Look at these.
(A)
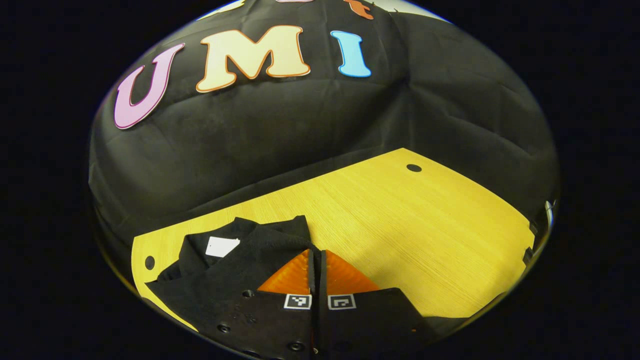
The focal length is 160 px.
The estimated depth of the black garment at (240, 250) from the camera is 0.201 m.
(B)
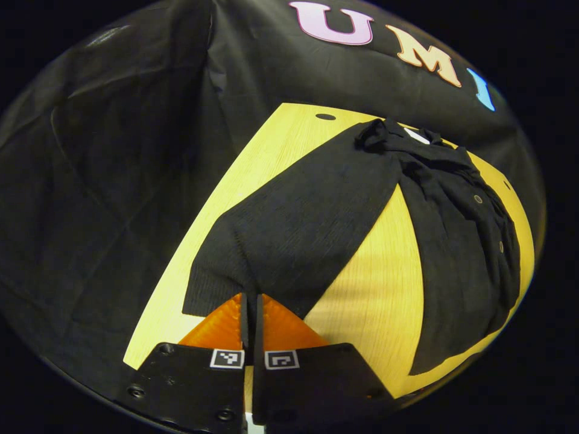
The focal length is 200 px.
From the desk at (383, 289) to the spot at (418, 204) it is 0.132 m.
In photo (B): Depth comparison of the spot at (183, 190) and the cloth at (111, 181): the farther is the spot at (183, 190).
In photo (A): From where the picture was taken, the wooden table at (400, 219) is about 0.278 m away.
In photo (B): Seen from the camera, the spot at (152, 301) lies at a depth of 0.115 m.
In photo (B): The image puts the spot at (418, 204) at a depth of 0.201 m.
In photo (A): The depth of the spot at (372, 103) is 0.519 m.
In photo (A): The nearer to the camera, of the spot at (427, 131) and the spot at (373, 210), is the spot at (373, 210).
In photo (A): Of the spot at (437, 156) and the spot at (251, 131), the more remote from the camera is the spot at (437, 156).
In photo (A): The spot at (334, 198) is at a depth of 0.358 m.
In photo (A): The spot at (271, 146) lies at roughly 0.432 m from the camera.
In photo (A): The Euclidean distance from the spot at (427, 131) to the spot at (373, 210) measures 0.711 m.
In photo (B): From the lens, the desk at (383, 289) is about 0.142 m away.
